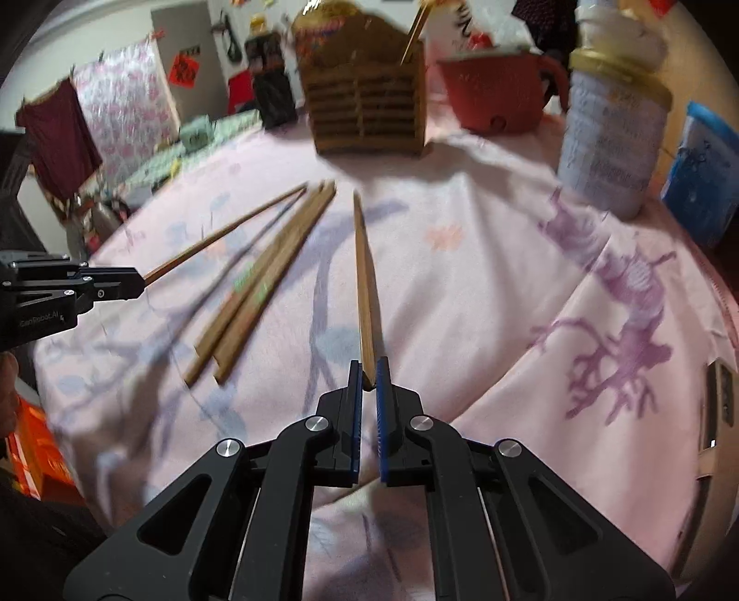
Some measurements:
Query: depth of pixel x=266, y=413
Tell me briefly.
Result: It's 13.7 centimetres away.
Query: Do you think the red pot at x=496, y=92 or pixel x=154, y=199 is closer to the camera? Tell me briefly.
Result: That's the red pot at x=496, y=92.
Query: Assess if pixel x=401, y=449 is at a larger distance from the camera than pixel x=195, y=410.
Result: No
